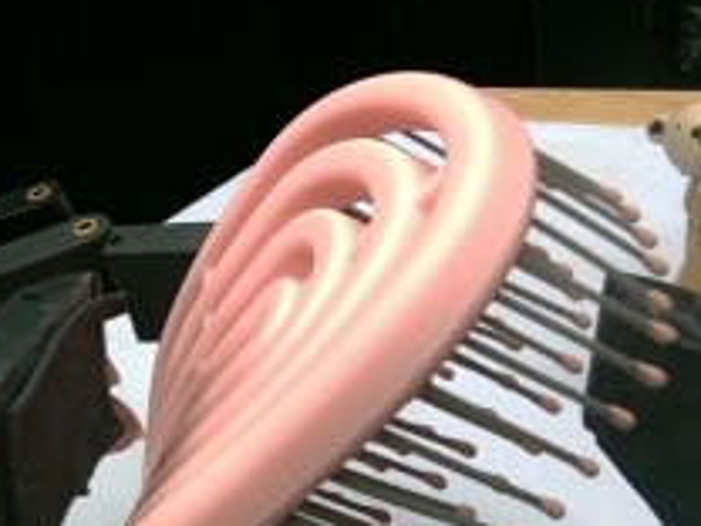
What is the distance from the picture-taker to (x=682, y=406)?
0.079 m

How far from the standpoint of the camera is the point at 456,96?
0.267 feet

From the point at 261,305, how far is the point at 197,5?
1.324m

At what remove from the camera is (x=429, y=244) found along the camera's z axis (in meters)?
0.062

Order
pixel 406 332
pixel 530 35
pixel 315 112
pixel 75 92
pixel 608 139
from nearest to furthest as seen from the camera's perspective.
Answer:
pixel 406 332 < pixel 315 112 < pixel 608 139 < pixel 75 92 < pixel 530 35

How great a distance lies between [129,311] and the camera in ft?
0.454

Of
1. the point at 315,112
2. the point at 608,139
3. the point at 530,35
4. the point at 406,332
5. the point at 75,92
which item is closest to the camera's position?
the point at 406,332

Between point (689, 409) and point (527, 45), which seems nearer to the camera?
point (689, 409)

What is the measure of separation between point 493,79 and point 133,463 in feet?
4.580

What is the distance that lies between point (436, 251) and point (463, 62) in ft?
5.249

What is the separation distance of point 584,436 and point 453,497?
0.053 metres

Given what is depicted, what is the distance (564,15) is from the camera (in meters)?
1.494

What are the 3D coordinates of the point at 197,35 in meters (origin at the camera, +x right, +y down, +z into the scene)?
(-0.278, -0.408, 1.318)

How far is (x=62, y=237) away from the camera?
0.448ft

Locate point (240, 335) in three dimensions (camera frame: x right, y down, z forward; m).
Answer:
(-0.015, 0.010, 0.097)

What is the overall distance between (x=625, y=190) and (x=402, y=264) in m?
0.378

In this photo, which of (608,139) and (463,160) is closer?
(463,160)

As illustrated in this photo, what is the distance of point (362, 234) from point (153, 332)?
0.073 meters

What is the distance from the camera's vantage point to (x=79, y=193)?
1202mm

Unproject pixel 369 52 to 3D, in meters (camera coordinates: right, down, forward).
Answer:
(0.036, -0.453, 1.612)

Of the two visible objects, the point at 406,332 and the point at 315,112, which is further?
the point at 315,112

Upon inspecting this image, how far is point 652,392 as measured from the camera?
0.272 ft

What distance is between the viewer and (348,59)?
1.591m
